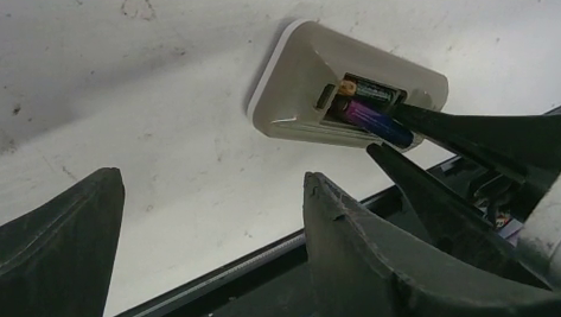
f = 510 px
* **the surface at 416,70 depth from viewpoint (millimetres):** 254
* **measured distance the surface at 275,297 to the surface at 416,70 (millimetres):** 166
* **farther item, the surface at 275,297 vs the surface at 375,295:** surface at 275,297
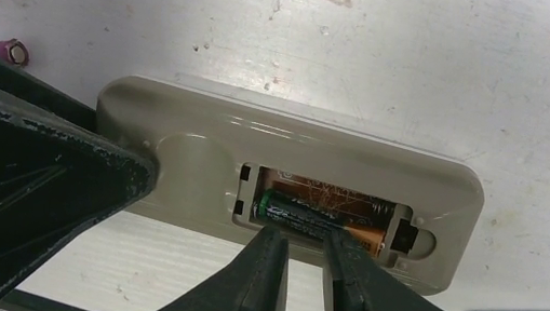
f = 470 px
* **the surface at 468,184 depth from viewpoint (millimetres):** 143
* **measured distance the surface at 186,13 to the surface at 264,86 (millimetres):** 35
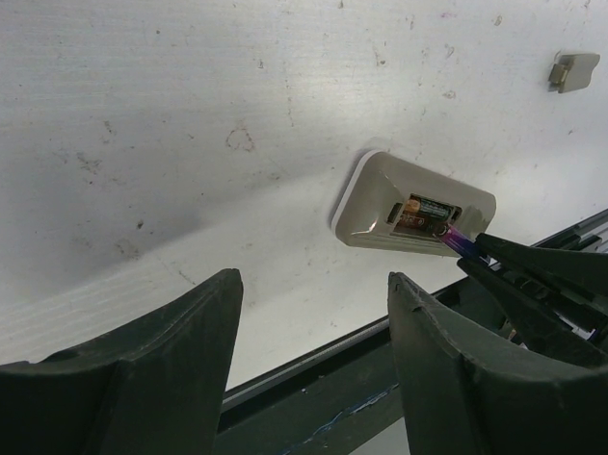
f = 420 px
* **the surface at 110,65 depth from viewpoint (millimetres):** 127
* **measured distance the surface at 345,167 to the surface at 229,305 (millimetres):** 98
